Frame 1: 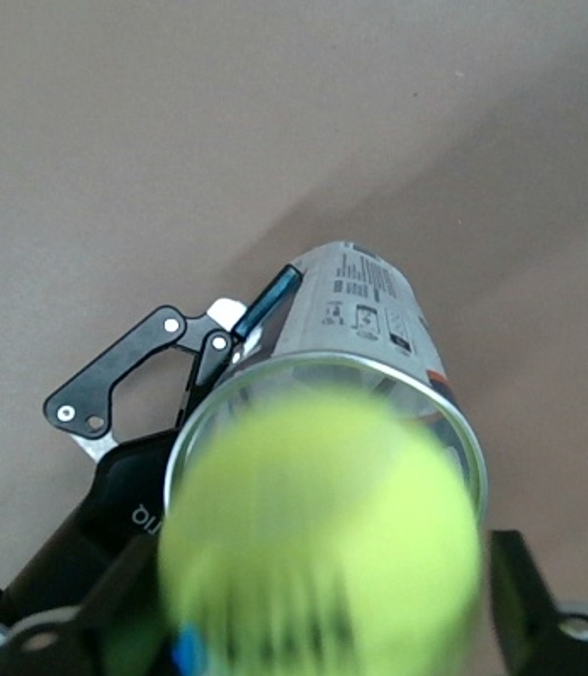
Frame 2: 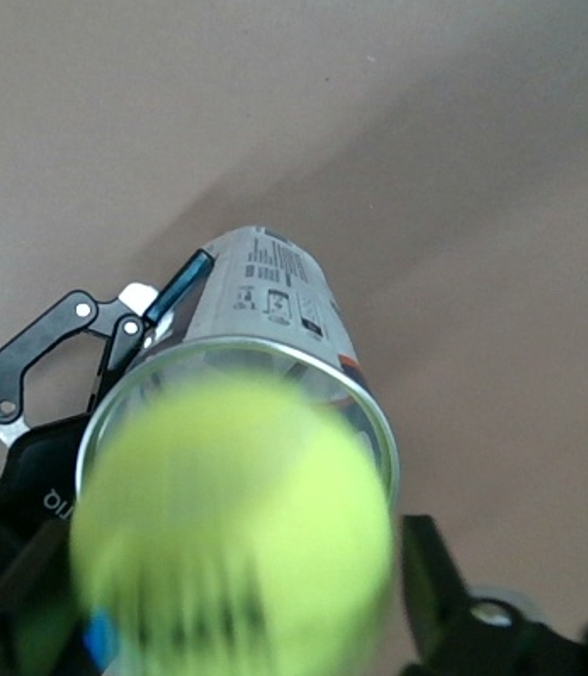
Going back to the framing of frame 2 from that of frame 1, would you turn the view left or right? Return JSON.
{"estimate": "right"}
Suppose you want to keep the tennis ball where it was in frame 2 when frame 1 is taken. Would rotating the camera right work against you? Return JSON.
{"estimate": "no"}
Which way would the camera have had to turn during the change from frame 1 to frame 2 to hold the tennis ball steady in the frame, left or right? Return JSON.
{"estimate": "left"}
